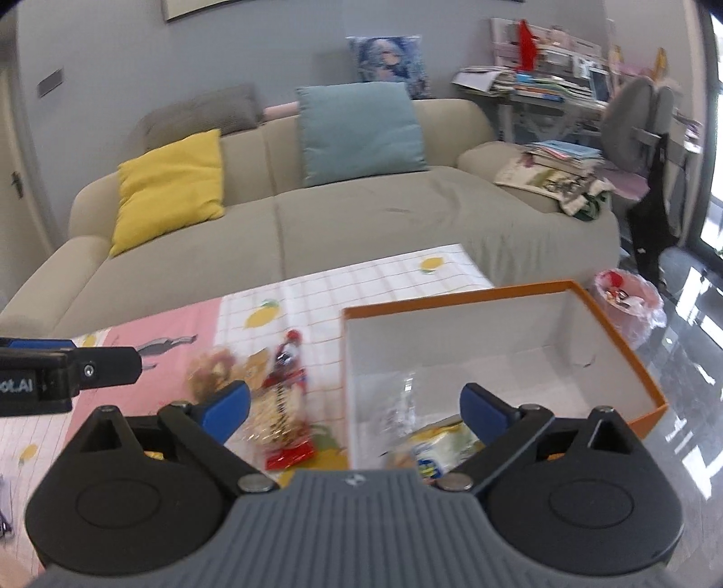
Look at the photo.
Query: Estimate how far from the lens pixel (x=628, y=338) is.
Result: 26.8 inches
Query: Check which of pixel (x=340, y=213) and pixel (x=406, y=48) is farther from the camera.
Result: Pixel (x=406, y=48)
Query: Can you tell how far pixel (x=556, y=65) is from the camera?
Result: 44.1 inches
Query: Which of the two, pixel (x=113, y=212) or pixel (x=581, y=277), is further from the camera?
Result: Pixel (x=113, y=212)
Query: Estimate the true distance between pixel (x=406, y=48) and pixel (x=628, y=338).
Result: 53.4 inches
Query: I'm checking: pixel (x=285, y=165) further than 74 inches from the camera? Answer yes or no.
Result: No
Query: Straight-line distance, pixel (x=556, y=65) to pixel (x=113, y=212)?
Result: 83.6 inches
Query: Distance, pixel (x=581, y=277) to pixel (x=340, y=213)?
Result: 28.5 inches
